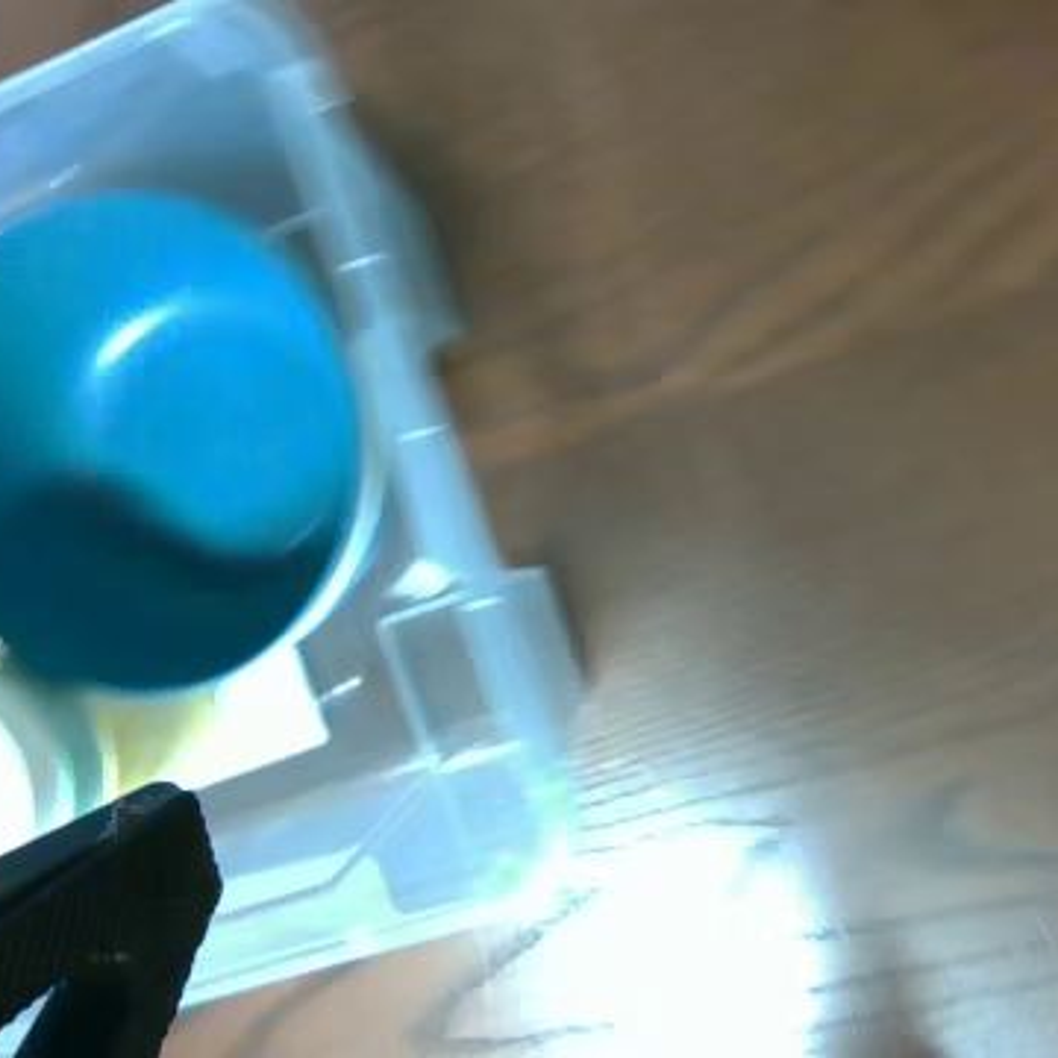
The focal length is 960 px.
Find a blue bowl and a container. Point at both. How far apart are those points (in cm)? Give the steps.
Blue bowl: at (127, 424), depth: about 38.3 cm
Container: at (383, 833), depth: about 41.5 cm
Gap in the image plane: about 19.9 cm
Depth gap = 41.5 - 38.3 = 3.2 cm
Total distance = sqrt(gap in the image plane^2 + depth gap^2) = sqrt(19.9^2 + 3.2^2) = 20.2 cm
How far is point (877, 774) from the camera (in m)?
0.388
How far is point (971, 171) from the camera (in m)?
0.368
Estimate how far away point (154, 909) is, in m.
0.088
